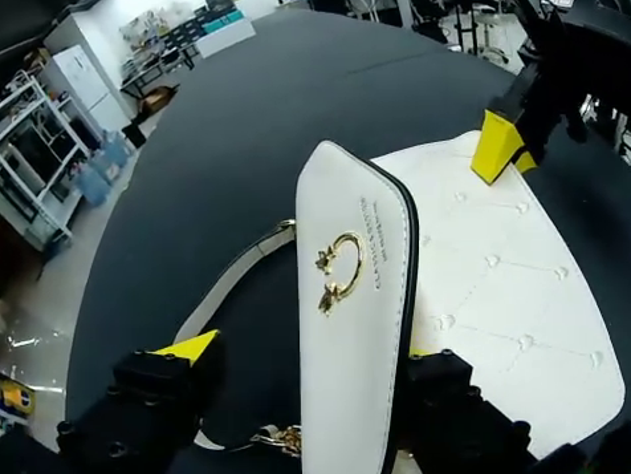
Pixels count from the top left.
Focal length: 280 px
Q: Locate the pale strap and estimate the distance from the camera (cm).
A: 232,282, 22.4 cm
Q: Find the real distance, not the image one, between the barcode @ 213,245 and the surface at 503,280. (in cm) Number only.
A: not found
